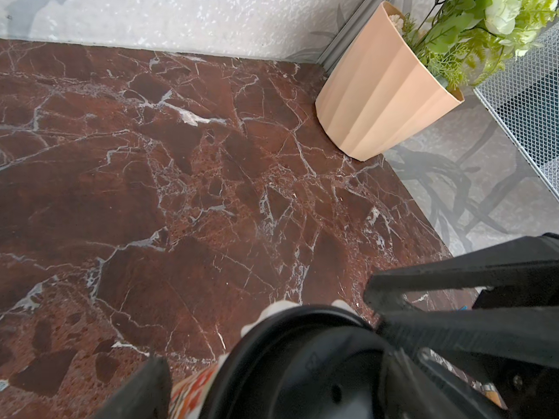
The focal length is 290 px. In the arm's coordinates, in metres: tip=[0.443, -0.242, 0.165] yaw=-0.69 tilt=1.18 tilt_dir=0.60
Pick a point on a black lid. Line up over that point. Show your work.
Black lid: pixel (312, 375)
Spot straight below the gripper: (275, 370)
Gap right in the picture ≈ 0.000 m
Gap up in the picture ≈ -0.004 m
Picture right, in the arm's axes = (cos(yaw), sin(yaw)) = (cos(-0.69), sin(-0.69)) = (0.771, -0.637)
Picture up, in the arm's axes = (-sin(yaw), cos(yaw)) = (0.637, 0.771)
Move = gap right × picture right + gap up × picture up = 0.000 × (0.771, -0.637) + (-0.004) × (0.637, 0.771) = (-0.003, -0.003) m
Goal = tip + move = (0.443, -0.242) + (-0.003, -0.003) = (0.440, -0.245) m
Distance to move = √((-0.003)² + (-0.003)²) = 0.004 m
Lined up before the move (within 0.02 m)? 0.004 < 0.02, so yes
